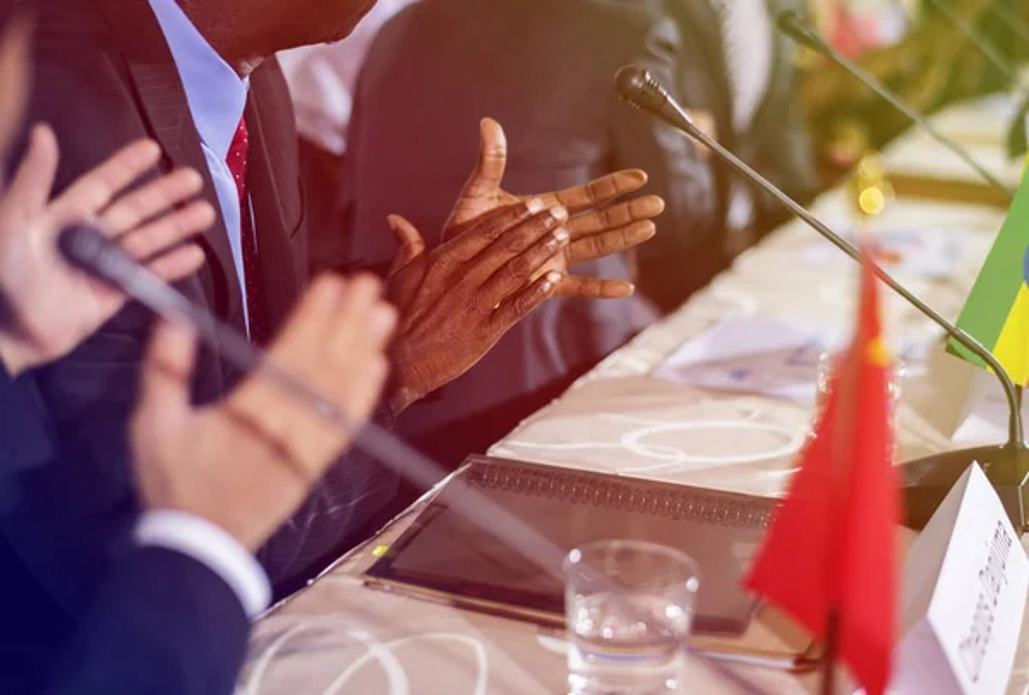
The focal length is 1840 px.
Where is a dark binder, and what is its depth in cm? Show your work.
Position in the image: (573, 525)
Opposite edges: (388, 549), (758, 539)
Apparent span = sqrt((758 - 388)**2 + (549 - 539)**2) = 370 px
Real span ~ 22.8 cm
Depth = focal length * real span / apparent span = 1840 * 22.8 / 370 = 113.4 cm
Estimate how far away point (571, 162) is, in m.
1.79
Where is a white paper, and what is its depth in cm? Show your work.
Position in the image: (765, 359)
Opposite edges: (655, 369), (926, 352)
Apparent span = sqrt((926 - 655)**2 + (369 - 352)**2) = 272 px
Real span ~ 22.0 cm
Depth = focal length * real span / apparent span = 1840 * 22.0 / 272 = 148.8 cm
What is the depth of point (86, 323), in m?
1.13
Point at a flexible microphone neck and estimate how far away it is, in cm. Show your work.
Position in the image: (681, 120)
Opposite edges: (623, 69), (1024, 440)
Apparent span = sqrt((1024 - 623)**2 + (440 - 69)**2) = 546 px
Real span ~ 35.6 cm
Depth = focal length * real span / apparent span = 1840 * 35.6 / 546 = 120.0 cm
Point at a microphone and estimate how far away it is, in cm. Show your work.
Position in the image: (920, 471)
Opposite edges: (631, 66), (1026, 529)
Apparent span = sqrt((1026 - 631)**2 + (529 - 66)**2) = 609 px
Real span ~ 39.6 cm
Depth = focal length * real span / apparent span = 1840 * 39.6 / 609 = 119.6 cm
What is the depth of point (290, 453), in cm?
99.5
